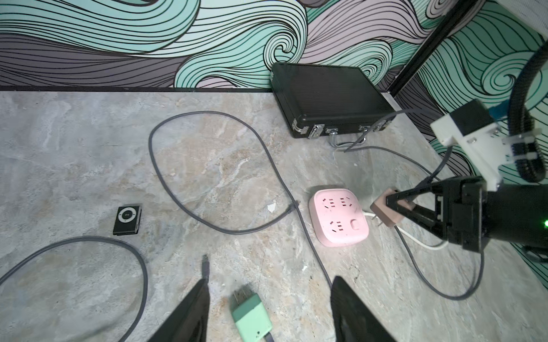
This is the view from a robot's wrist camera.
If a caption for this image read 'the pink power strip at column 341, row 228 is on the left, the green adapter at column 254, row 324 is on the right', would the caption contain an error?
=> yes
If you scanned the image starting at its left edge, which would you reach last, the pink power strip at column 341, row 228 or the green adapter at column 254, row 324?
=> the pink power strip
